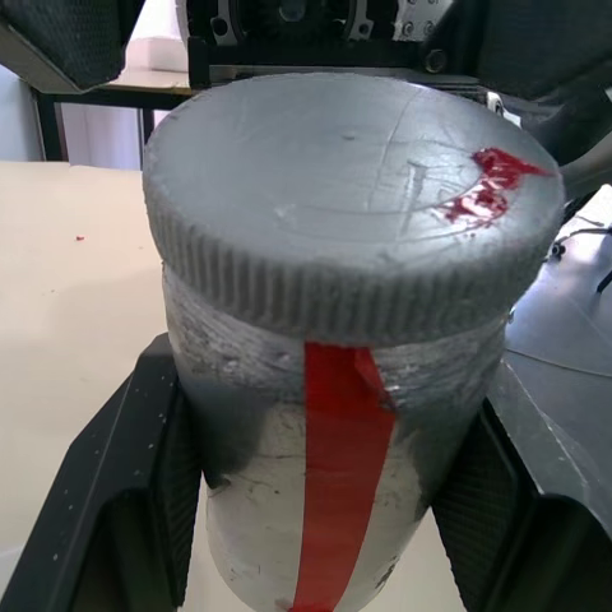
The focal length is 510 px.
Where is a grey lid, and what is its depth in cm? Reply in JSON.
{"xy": [307, 194], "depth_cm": 5.6}
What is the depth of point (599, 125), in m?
0.246
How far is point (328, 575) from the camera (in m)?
0.079
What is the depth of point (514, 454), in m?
0.060
